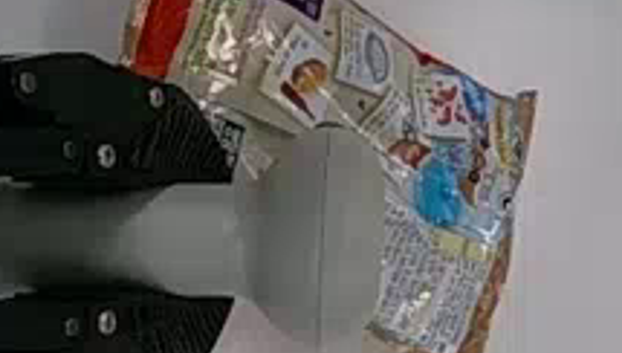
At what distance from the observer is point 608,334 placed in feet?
1.36

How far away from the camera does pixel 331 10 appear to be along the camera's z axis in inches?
11.52

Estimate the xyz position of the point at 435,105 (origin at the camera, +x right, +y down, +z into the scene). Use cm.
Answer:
(6.1, -3.5, 30.8)

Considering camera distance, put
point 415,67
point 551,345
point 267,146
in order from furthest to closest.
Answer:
point 551,345 → point 415,67 → point 267,146

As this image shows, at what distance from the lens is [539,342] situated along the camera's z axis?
0.38 meters

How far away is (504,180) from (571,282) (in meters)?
0.14

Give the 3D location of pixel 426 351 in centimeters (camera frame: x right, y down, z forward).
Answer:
(5.5, 8.4, 29.3)

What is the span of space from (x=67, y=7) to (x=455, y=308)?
0.21 meters

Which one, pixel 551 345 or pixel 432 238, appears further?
pixel 551 345

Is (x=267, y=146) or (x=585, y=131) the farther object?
(x=585, y=131)

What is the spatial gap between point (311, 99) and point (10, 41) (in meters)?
0.11

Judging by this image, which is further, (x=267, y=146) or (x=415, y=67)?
(x=415, y=67)

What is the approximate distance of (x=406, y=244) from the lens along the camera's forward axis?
291 millimetres

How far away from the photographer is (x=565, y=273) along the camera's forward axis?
40.5 centimetres

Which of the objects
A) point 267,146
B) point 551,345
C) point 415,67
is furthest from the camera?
point 551,345

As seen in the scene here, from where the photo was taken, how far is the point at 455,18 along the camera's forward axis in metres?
0.40

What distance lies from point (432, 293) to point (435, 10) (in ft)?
0.61

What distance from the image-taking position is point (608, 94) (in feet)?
1.51

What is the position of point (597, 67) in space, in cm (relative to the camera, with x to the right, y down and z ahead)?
(21.7, -8.4, 45.7)

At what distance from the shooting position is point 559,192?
41.6 centimetres

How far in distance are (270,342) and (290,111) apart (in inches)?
4.43

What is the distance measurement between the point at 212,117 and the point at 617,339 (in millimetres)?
336

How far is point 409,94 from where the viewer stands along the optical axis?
0.995 ft
